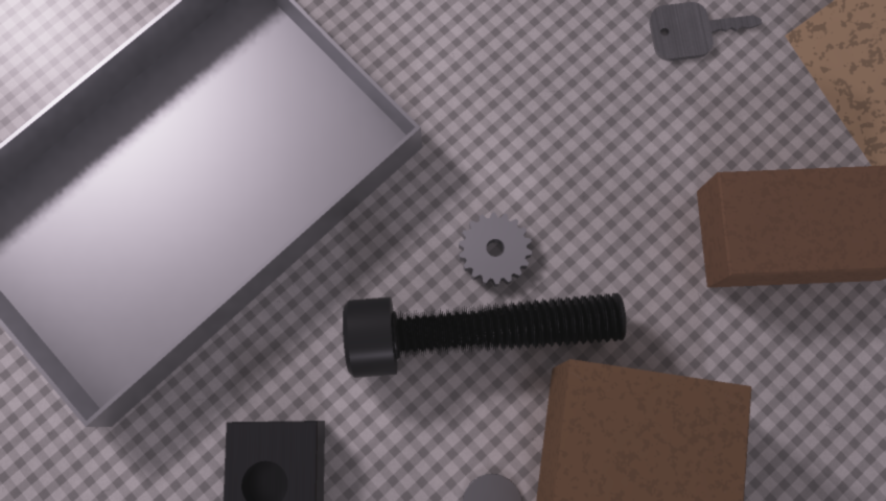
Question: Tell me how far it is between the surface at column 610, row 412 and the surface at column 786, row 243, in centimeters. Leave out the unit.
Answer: 10.2

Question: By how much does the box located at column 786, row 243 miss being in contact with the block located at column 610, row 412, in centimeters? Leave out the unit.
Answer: 4.3

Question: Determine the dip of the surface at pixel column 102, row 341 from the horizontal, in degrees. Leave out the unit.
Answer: 0

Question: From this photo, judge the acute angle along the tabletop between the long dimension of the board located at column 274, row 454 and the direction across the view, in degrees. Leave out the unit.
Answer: 89

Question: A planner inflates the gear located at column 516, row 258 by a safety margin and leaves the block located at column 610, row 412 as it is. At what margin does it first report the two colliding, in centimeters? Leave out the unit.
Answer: 3.9

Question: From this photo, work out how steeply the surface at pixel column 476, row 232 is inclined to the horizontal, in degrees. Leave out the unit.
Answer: 1

